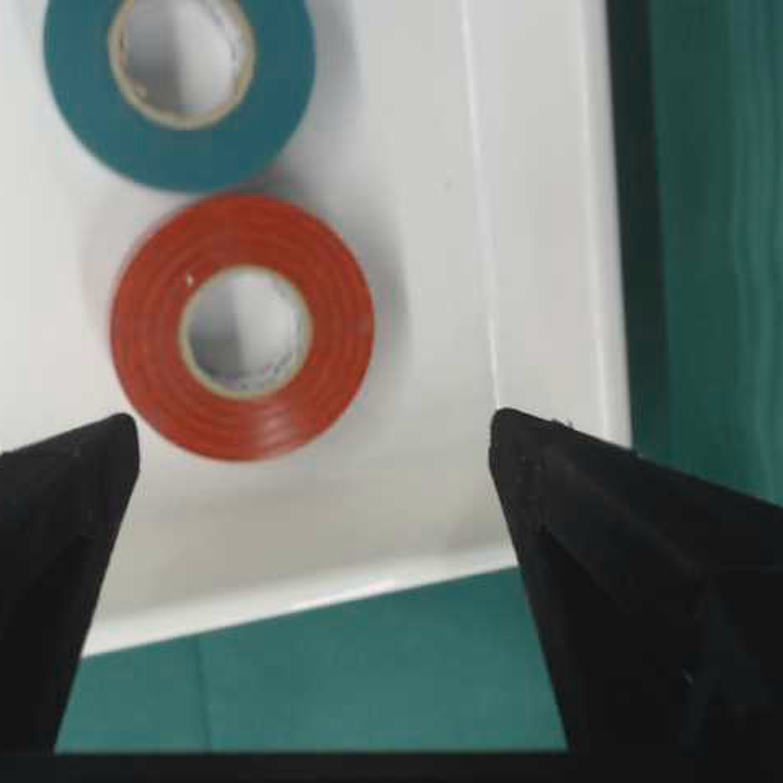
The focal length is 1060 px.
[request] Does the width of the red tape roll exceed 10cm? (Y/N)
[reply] N
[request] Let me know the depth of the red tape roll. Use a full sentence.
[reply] The estimated depth of the red tape roll from the camera is 28.6cm.
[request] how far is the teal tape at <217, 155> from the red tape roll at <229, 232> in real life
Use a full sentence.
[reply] The estimated distance from the teal tape at <217, 155> to the red tape roll at <229, 232> is 2.0cm.
